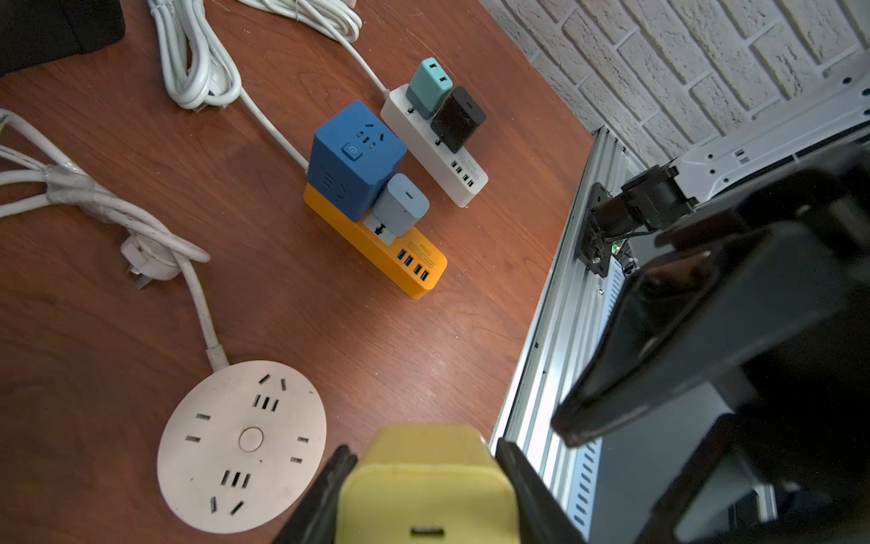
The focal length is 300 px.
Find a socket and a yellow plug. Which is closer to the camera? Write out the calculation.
Socket: at (454, 171), depth: about 37.8 cm
Yellow plug: at (412, 261), depth: about 30.8 cm
Depths: 30.8 < 37.8
Closer: yellow plug
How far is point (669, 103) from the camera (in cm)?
60.0
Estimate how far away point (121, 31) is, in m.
0.255
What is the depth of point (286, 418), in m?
0.220
